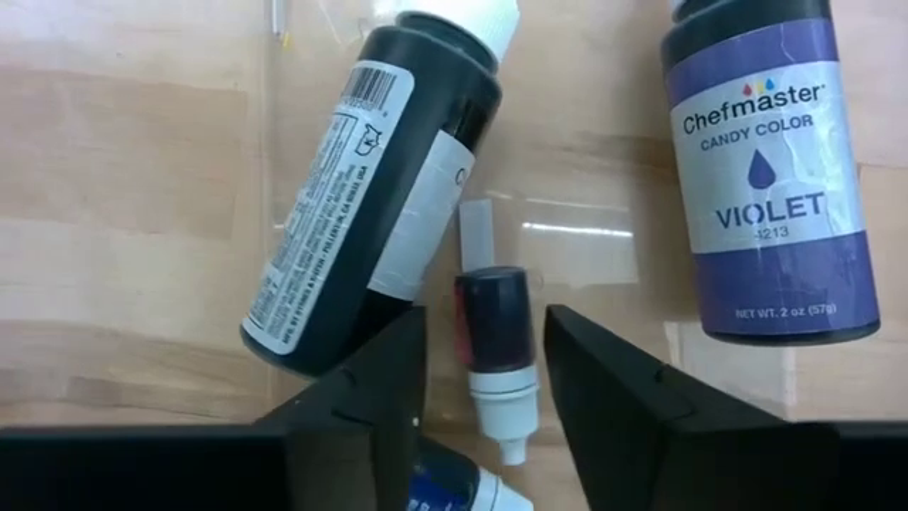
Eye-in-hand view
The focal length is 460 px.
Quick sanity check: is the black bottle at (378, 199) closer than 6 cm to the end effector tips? yes
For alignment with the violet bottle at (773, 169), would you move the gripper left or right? Right for the violet bottle at (773, 169).
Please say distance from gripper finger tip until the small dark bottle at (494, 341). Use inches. Around 0.1 in, I'd say.
